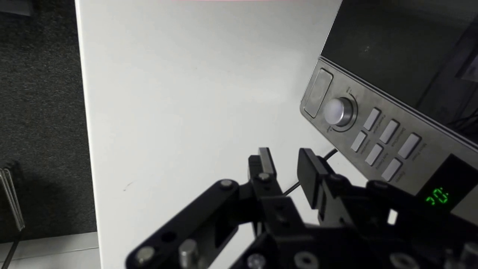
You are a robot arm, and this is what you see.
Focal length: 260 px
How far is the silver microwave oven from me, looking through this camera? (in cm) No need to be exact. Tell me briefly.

23 centimetres.

